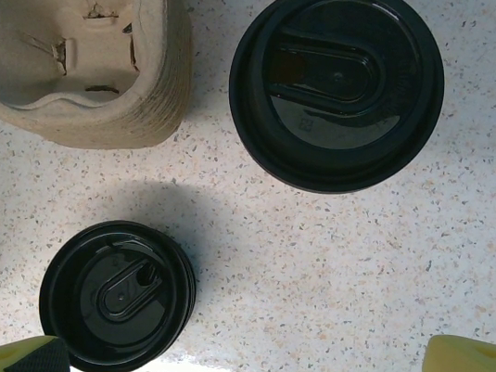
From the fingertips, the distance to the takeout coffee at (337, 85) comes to 0.106 metres.
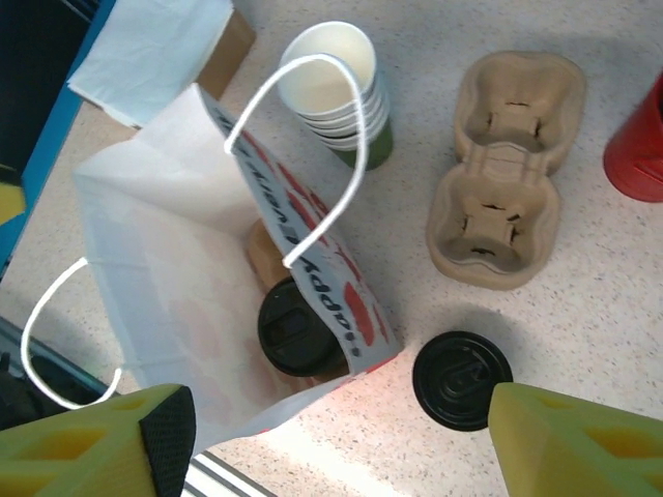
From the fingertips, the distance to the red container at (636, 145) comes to 0.388 metres.
